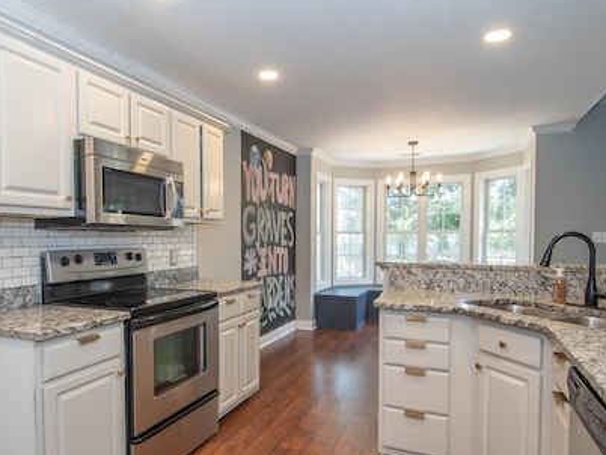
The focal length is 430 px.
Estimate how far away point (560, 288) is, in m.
2.256
